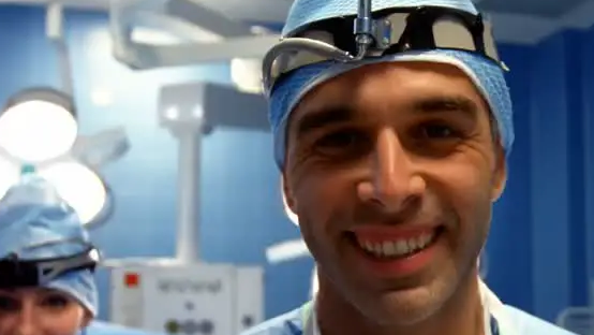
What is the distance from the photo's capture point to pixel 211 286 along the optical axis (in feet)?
10.5

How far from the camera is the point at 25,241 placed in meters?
1.88

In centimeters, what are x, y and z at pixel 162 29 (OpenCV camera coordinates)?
(-31, -32, 240)

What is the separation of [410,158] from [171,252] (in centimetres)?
373

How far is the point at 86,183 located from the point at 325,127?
1.67m

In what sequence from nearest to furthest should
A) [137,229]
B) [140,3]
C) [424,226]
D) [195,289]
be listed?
[424,226] < [140,3] < [195,289] < [137,229]

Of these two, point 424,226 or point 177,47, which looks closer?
point 424,226

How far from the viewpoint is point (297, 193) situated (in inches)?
38.0

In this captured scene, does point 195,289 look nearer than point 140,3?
No

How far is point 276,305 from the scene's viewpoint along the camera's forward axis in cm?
456

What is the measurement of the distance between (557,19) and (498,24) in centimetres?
28

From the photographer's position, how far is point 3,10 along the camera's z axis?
15.1 ft

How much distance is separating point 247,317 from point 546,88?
230 centimetres

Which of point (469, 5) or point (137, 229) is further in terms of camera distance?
point (137, 229)

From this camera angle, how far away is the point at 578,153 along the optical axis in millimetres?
4659

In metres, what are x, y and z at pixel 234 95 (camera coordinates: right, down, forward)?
(-0.18, -0.20, 2.93)

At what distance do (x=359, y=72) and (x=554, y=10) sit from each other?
3.96 metres

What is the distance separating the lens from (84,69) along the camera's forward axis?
466 cm

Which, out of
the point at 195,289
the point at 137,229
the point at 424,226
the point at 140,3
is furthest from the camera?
the point at 137,229

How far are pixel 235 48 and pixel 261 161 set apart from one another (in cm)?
243

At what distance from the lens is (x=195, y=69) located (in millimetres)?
4639

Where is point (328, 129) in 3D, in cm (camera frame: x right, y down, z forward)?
(3, -4, 94)

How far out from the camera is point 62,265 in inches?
73.7
